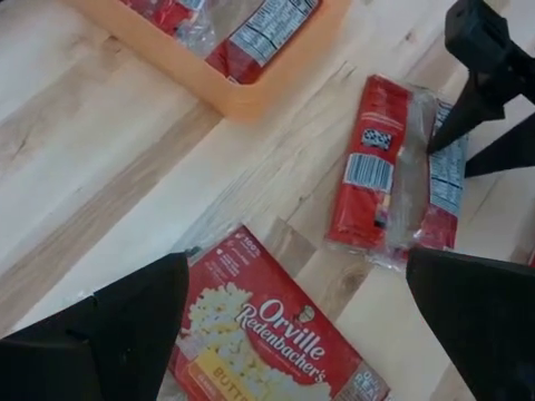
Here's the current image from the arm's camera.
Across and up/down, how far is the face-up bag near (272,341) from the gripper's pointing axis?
0.4 cm to the left and 12.9 cm down
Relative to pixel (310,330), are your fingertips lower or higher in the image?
higher
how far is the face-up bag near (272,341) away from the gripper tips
approximately 17.5 cm
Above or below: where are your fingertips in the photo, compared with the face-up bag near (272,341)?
above
